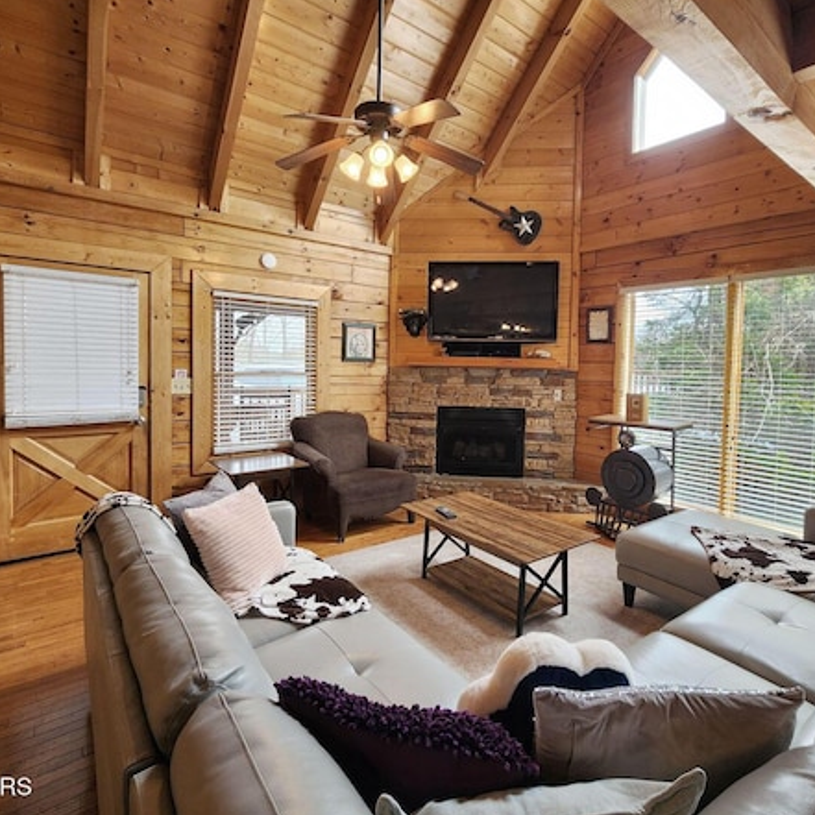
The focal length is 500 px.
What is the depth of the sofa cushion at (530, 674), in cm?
106.9
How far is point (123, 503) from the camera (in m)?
1.82
